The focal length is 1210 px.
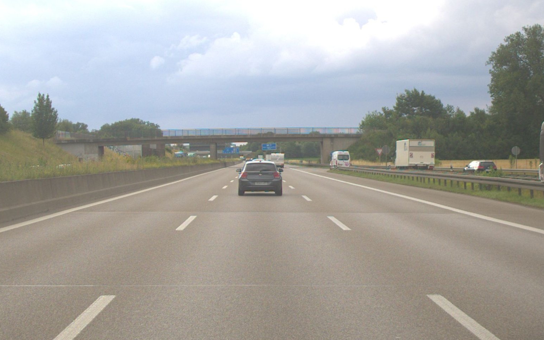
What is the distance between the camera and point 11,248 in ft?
64.6

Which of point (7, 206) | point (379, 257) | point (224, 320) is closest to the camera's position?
point (224, 320)

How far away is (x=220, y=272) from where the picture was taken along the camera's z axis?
51.7 feet

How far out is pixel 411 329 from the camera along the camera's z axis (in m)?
10.7

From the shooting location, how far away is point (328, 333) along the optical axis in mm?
10497

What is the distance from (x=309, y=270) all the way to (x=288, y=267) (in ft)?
1.30

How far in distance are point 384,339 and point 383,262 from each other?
278 inches

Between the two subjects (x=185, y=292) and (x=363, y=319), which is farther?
(x=185, y=292)

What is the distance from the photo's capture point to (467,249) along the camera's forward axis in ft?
64.8

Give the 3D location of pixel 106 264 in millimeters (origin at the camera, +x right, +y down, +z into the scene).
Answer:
(-2288, 1295, 16749)

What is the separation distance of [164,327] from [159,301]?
1.88 metres

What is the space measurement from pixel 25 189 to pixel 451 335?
69.7 ft

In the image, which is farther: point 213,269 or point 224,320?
point 213,269

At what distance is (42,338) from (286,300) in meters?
3.44

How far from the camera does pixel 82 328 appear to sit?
35.0 feet

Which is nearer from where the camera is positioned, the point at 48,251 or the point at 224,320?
the point at 224,320

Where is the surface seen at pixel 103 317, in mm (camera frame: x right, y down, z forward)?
(-1578, 1374, 11319)

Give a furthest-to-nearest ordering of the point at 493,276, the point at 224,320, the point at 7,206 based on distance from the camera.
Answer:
the point at 7,206 → the point at 493,276 → the point at 224,320

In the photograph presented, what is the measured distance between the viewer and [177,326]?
35.4ft

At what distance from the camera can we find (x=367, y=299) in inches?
505

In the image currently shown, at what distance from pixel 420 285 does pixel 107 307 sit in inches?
159

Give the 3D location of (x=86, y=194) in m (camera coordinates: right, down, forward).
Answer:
(-6.03, 0.78, 39.37)

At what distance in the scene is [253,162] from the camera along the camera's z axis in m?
46.9
